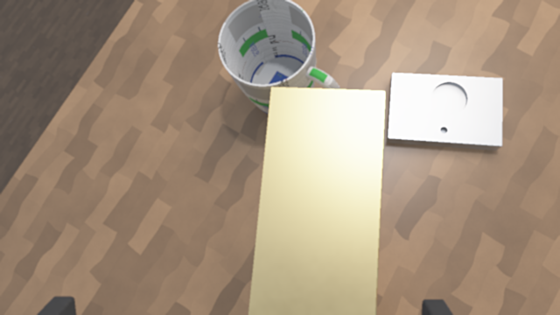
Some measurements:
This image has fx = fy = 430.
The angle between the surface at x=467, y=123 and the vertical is 90 degrees.
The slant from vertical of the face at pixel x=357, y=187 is 90 degrees.
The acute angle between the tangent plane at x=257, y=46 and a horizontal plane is 85 degrees.
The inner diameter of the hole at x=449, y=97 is 0.031 m.
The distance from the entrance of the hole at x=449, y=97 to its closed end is 0.007 m.
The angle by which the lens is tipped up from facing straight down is 15 degrees.
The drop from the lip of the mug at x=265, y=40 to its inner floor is 0.093 m.
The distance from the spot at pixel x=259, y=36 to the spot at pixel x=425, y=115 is 0.166 m.
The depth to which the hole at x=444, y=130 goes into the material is 0.008 m.
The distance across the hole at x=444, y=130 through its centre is 0.007 m.
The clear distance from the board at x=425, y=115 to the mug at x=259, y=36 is 0.050 m.
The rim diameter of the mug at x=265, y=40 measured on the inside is 0.073 m.
